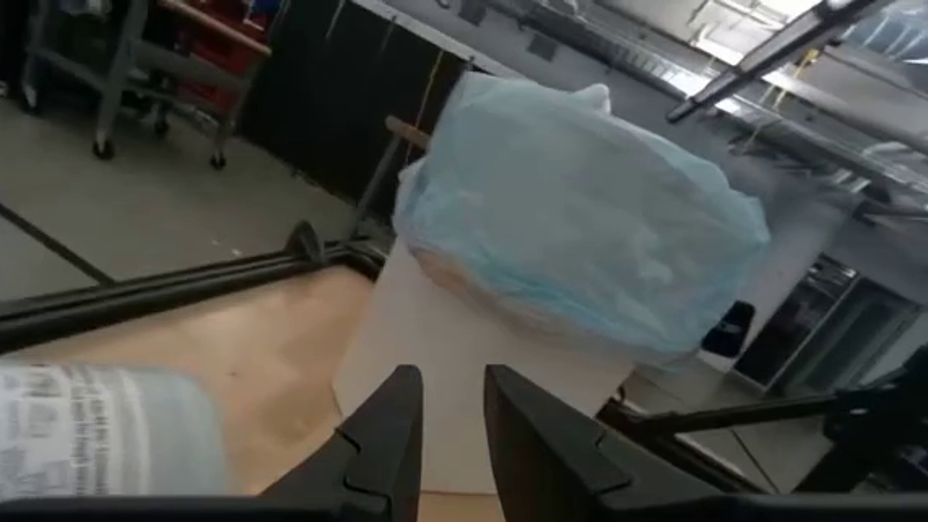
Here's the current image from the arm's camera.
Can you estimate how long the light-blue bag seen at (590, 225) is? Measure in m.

0.238m.

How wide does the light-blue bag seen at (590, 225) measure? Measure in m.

0.133m.

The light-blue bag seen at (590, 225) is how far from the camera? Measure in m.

0.324m.

